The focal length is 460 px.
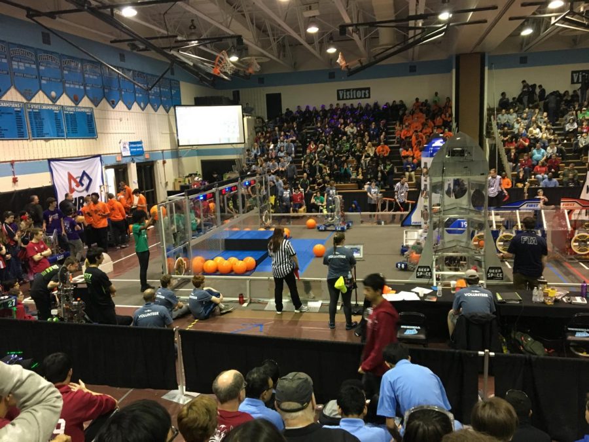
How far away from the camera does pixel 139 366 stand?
18.4 ft

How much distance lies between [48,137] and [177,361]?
11.2 meters

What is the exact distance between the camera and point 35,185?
13.9m

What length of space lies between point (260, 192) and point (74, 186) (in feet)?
20.3

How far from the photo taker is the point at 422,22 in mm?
18641

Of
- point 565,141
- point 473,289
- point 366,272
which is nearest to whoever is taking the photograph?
point 473,289

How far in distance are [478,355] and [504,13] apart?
1374cm

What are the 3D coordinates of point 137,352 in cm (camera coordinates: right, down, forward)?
(-190, 160, 559)

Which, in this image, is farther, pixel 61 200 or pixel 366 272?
pixel 61 200

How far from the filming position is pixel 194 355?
17.9 feet

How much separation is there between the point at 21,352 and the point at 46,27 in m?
11.5

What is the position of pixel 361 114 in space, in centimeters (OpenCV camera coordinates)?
(385, -609, 2641)

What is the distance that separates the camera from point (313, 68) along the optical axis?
27531 mm

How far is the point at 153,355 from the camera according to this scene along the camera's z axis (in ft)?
18.2

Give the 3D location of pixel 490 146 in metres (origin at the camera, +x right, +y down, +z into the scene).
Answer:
(9.85, -3.75, 23.11)

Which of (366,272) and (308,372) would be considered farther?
(366,272)

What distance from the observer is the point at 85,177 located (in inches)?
626

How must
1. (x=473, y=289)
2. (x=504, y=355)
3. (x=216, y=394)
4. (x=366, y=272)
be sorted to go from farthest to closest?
(x=366, y=272), (x=473, y=289), (x=504, y=355), (x=216, y=394)

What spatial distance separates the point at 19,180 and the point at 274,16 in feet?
29.6

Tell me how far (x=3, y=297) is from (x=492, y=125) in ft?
74.3

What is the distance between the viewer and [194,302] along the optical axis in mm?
8180

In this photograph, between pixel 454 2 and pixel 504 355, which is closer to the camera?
pixel 504 355

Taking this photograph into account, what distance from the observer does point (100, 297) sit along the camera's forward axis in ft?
22.4
